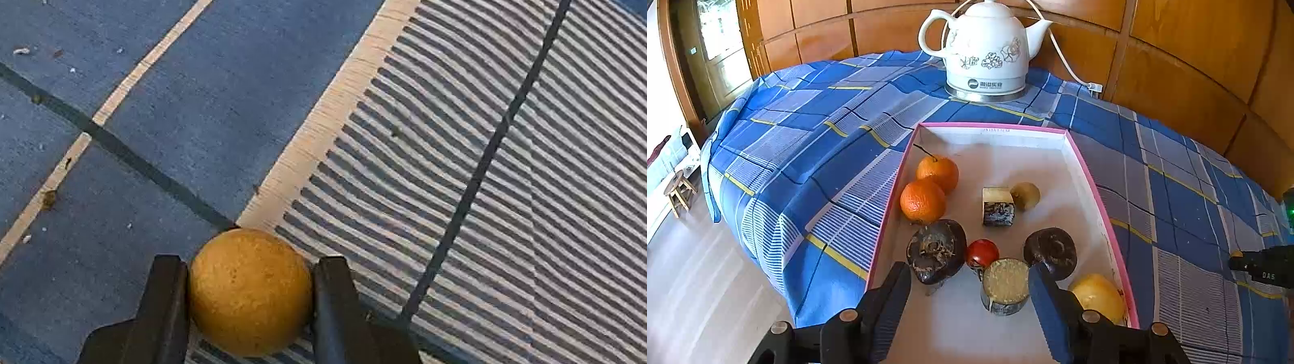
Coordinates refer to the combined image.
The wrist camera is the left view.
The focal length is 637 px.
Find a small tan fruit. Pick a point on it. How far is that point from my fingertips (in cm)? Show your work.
Where the fingertips would meet: at (253, 282), depth ≈ 12.9 cm
Small tan fruit: at (248, 292), depth ≈ 11.0 cm
Ahead = object depth − fingertip depth = 11.0 − 12.9 = -1.9 cm
Right of the fingertips ≈ -0.1 cm
Down from the fingertips ≈ -0.3 cm
Distance = √(ahead² + right² + down²) = √((-1.9)² + (-0.1)² + (-0.3)²) = 1.9 cm
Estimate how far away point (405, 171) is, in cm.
13.5
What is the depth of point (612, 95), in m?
0.144
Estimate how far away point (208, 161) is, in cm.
13.4
